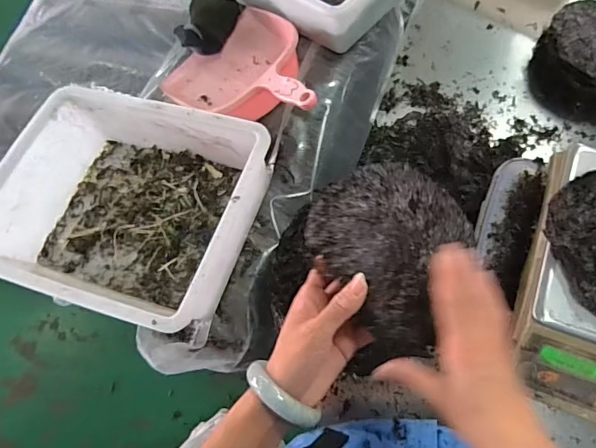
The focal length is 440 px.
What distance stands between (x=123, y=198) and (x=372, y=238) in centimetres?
45.4

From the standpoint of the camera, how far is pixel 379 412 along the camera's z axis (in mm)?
707

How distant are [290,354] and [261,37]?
1.943 ft

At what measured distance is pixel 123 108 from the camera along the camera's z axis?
69.7 centimetres

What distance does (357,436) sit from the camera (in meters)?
0.523

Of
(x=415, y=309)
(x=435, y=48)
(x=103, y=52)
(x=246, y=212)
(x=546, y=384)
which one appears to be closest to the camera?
(x=415, y=309)

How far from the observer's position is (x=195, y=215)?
0.670 metres

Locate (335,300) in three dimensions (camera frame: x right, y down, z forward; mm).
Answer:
(33, 62, 364)

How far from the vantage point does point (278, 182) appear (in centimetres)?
68.2

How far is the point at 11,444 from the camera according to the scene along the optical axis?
4.868 feet

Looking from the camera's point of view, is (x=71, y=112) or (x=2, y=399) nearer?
(x=71, y=112)

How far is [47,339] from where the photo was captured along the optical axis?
153.7 cm

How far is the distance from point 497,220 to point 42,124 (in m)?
0.674

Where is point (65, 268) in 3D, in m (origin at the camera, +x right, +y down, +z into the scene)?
(-0.332, 0.062, 0.706)

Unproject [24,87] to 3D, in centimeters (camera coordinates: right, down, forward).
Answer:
(-77.1, -39.8, 136.5)

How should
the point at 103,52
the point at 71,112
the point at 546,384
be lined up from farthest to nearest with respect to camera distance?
the point at 103,52
the point at 71,112
the point at 546,384

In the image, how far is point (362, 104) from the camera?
2.485 ft

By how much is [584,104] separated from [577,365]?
54.0 cm

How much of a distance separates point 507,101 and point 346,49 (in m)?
0.358

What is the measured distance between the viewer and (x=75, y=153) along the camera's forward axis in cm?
73.7

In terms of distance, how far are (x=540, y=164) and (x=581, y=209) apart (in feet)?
0.551

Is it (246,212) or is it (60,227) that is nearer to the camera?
(246,212)

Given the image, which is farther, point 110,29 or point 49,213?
point 110,29
